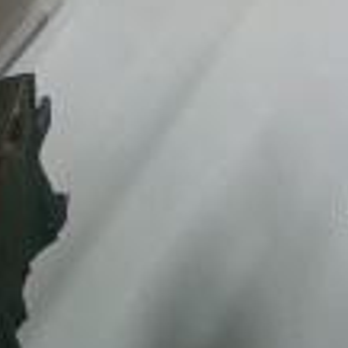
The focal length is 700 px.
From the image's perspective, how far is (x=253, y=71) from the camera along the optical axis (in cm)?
16.6

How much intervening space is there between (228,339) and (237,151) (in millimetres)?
41

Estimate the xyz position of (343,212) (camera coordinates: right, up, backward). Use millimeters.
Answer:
(36, -8, -151)

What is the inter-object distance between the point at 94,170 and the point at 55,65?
0.098 feet

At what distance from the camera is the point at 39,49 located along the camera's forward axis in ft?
0.541

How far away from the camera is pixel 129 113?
6.24 inches

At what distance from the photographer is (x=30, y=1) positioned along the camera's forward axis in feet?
0.506

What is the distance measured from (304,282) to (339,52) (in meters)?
0.059

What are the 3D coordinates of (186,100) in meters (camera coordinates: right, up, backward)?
(0.003, 0.017, -0.161)

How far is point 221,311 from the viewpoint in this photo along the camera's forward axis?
140mm

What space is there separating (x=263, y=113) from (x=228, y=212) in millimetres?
26

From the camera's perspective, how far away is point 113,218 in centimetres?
14.7

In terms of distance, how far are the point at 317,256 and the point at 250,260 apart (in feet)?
0.046

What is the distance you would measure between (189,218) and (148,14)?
5.5 centimetres

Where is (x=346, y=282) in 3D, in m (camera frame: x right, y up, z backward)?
(0.035, -0.022, -0.144)

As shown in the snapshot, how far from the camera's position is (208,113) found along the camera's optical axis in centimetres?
16.0

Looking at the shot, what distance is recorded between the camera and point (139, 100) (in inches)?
6.31

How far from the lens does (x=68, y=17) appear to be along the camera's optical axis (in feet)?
0.556

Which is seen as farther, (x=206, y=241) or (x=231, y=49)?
(x=231, y=49)
